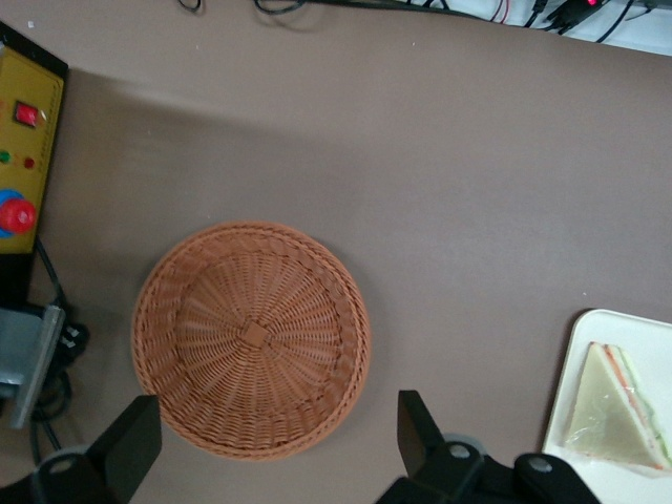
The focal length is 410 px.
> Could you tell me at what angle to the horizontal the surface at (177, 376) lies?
~53°
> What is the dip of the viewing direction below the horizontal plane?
~88°
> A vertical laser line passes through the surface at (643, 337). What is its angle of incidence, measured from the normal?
~1°
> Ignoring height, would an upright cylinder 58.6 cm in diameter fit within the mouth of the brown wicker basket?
No
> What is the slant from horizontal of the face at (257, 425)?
~49°
